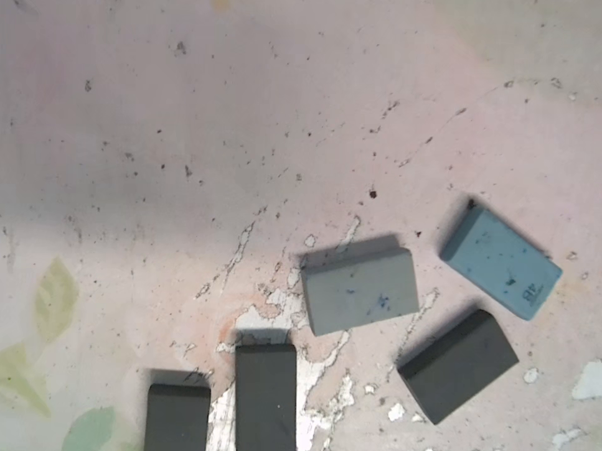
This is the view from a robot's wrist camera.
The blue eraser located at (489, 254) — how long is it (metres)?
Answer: 0.046 m.
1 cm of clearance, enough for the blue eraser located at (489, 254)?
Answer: No.
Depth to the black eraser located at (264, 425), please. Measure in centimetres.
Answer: 16.8 cm.
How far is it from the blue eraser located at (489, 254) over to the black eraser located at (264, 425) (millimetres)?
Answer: 111 mm.
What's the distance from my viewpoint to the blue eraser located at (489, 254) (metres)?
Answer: 0.169 m.
